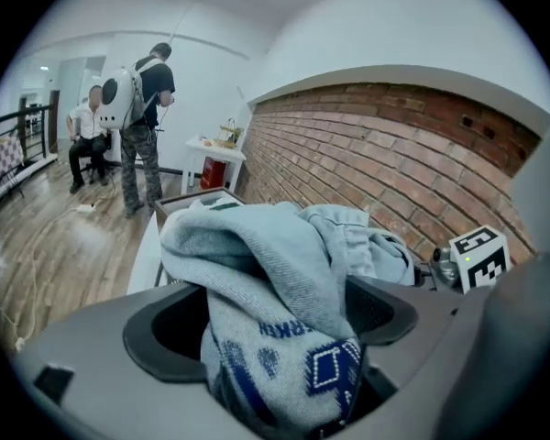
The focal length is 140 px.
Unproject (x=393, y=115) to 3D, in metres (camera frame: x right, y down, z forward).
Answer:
(0.433, -0.382, 0.329)

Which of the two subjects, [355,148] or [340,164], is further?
[340,164]

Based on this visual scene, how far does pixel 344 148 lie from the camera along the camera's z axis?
529 mm

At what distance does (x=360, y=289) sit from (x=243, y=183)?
1781 millimetres

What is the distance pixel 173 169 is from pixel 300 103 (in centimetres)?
215.0

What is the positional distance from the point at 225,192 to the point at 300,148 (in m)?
0.636

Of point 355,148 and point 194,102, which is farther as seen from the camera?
point 194,102

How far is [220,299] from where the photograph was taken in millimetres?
78

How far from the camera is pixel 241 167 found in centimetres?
188.8

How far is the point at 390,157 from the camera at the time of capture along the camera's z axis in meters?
0.361

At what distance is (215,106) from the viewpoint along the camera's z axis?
1.639 metres

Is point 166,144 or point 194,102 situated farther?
point 166,144

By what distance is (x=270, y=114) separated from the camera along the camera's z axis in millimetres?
1247

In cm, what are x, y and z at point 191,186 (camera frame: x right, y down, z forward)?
(-128.9, -50.6, 191.5)

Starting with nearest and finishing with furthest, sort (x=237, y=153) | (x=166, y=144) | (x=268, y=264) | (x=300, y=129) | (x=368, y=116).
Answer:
(x=268, y=264) < (x=368, y=116) < (x=300, y=129) < (x=237, y=153) < (x=166, y=144)

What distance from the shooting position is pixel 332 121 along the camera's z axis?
58.4 centimetres

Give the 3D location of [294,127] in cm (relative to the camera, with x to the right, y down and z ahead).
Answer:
(13.6, -65.9, 86.7)

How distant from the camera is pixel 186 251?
0.259 feet

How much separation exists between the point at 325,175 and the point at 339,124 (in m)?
0.271

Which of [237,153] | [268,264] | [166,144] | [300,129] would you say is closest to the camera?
[268,264]

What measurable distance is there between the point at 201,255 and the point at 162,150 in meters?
2.590

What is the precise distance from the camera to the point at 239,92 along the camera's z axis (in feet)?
5.300
